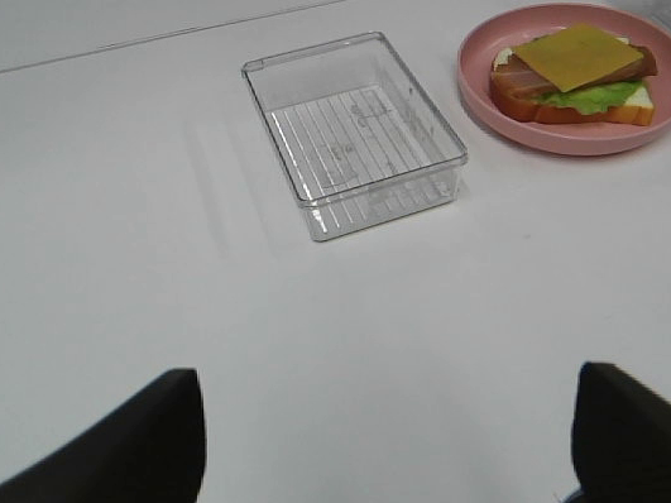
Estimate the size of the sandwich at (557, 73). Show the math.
Physical size ≈ 14.3 cm
Edges: (490, 72), (653, 75)
Size in the image = sqrt((653 - 490)^2 + (75 - 72)^2) = 163 px
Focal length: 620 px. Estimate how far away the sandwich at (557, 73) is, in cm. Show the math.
Distance from the camera = focal length * physical size / size in the image = 620 * 14.3 / 163 = 54.4 cm
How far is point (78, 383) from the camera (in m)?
0.40
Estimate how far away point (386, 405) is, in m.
0.39
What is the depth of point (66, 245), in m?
0.48
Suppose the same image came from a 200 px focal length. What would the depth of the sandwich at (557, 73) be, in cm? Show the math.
Distance from the camera = focal length * physical size / size in the image = 200 * 14.3 / 163 = 17.5 cm
